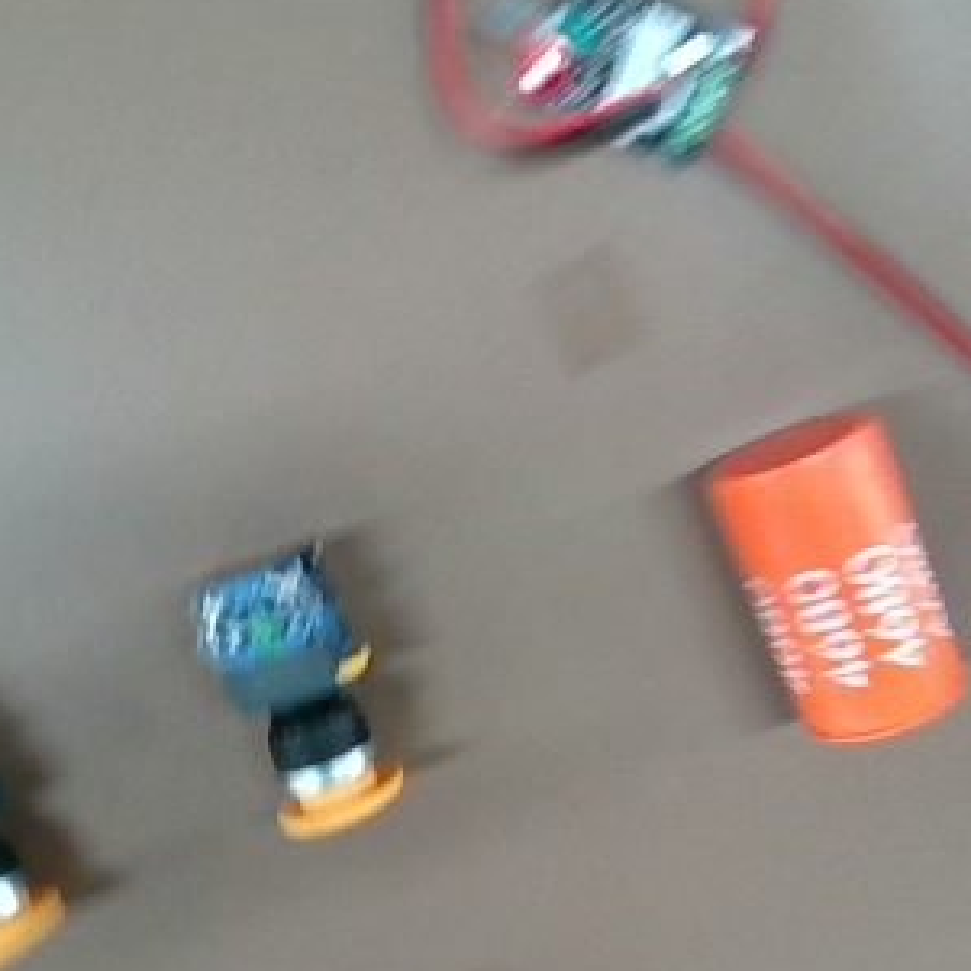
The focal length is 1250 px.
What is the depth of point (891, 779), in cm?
38.4
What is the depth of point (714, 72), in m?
0.322
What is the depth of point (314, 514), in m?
0.367
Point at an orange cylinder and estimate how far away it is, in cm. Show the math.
Position in the image: (811, 501)
Opposite edges: (755, 611), (925, 551)
Span in pixels = sqrt((925 - 755)^2 + (611 - 551)^2) = 180 px
Physical span ≈ 4.7 cm
Distance = focal length * physical span / span in pixels = 1250 * 4.7 / 180 = 32.6 cm
